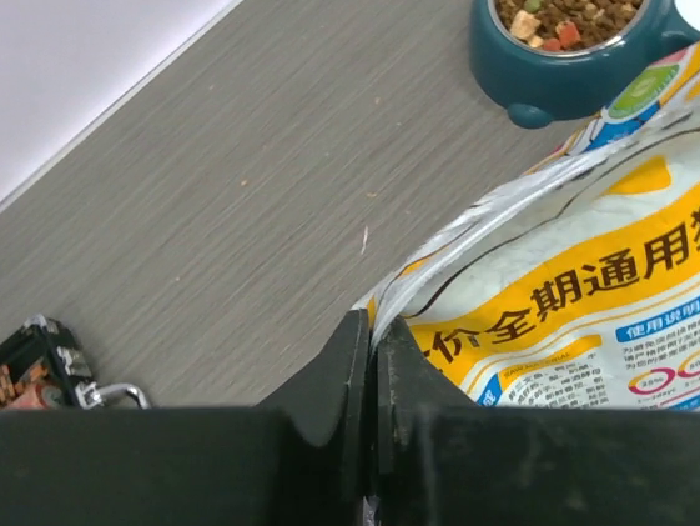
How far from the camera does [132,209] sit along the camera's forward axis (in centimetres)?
54.1

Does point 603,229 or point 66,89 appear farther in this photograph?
point 66,89

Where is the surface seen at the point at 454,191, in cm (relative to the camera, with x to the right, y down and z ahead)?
(8.6, -5.8, 43.7)

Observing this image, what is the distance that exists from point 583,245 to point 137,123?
1.777ft

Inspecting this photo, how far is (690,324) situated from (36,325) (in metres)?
0.486

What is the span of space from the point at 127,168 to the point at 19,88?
13.3 cm

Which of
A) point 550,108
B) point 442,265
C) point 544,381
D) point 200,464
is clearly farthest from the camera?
point 550,108

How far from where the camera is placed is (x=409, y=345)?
4.49 inches

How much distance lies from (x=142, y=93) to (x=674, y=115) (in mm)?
577

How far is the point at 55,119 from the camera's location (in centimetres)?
59.7

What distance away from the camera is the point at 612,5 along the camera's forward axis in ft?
1.252

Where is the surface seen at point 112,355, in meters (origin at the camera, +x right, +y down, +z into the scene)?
(-0.208, 0.081, 0.486)

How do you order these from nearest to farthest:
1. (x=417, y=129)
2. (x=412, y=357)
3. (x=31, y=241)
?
(x=412, y=357)
(x=417, y=129)
(x=31, y=241)

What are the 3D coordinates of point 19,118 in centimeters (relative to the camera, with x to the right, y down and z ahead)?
(-34.5, -15.1, 57.6)

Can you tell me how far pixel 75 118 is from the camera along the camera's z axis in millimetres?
606

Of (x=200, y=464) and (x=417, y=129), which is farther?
(x=417, y=129)

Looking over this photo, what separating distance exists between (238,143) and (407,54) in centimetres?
18.2

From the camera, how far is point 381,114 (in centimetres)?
48.8

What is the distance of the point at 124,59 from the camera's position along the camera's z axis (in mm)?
597

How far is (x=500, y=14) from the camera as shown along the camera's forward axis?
0.411 m

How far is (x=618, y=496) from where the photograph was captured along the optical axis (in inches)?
1.19

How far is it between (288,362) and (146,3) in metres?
0.415

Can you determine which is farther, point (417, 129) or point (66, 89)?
point (66, 89)
